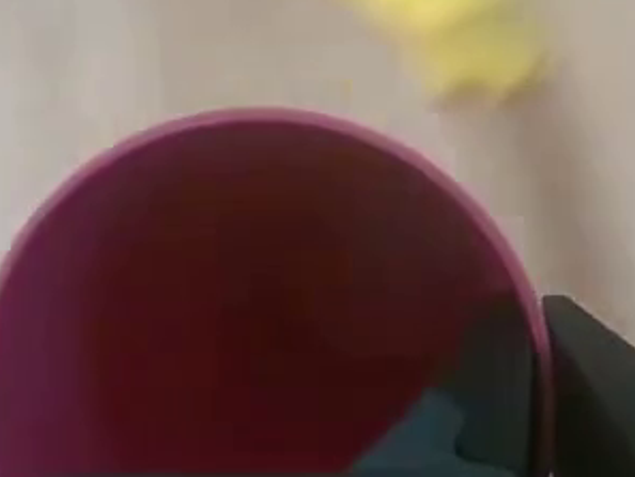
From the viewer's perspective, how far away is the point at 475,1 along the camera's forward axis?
1.225 ft

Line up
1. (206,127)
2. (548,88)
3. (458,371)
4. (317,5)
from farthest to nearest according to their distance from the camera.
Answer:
(317,5), (548,88), (206,127), (458,371)

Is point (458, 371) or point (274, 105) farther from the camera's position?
point (274, 105)

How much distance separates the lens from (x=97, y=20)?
42.2 centimetres

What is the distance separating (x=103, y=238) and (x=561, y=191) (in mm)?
287

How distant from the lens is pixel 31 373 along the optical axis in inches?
4.64

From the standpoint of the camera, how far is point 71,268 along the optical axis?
121mm

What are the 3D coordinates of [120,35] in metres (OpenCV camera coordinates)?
(-0.108, -0.114, 0.419)

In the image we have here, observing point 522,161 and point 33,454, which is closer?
point 33,454

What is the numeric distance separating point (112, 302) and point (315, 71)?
29.2cm

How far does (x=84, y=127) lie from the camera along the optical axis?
418 millimetres

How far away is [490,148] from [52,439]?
0.999 feet

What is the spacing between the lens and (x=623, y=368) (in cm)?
7.7

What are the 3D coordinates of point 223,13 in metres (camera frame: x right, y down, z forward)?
(-0.051, -0.127, 0.412)

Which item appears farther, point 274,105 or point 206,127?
point 274,105

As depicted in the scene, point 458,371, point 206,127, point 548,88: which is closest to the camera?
point 458,371

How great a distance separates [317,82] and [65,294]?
29.6 centimetres

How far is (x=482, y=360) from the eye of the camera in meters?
0.08

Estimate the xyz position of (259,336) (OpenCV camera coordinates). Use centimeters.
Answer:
(-1.1, 2.0, 15.0)

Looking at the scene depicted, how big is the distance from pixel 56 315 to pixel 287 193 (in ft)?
0.14

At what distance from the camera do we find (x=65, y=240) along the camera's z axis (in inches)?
4.63

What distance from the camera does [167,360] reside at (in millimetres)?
141
